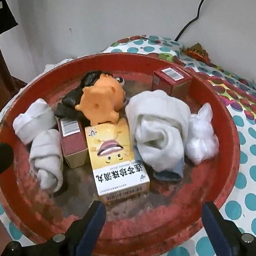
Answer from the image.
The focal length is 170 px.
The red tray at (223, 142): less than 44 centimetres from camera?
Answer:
Yes.
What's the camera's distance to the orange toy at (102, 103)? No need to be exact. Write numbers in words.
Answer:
Nineteen centimetres.
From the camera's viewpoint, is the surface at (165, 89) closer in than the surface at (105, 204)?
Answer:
No.
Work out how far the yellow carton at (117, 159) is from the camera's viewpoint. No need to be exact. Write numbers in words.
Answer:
Seventeen centimetres.
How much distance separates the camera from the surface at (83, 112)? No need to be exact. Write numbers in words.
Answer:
Twenty centimetres.
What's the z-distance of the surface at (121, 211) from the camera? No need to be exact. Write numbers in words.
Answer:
Sixteen centimetres.
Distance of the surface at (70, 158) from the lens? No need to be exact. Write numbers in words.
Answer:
Eighteen centimetres.
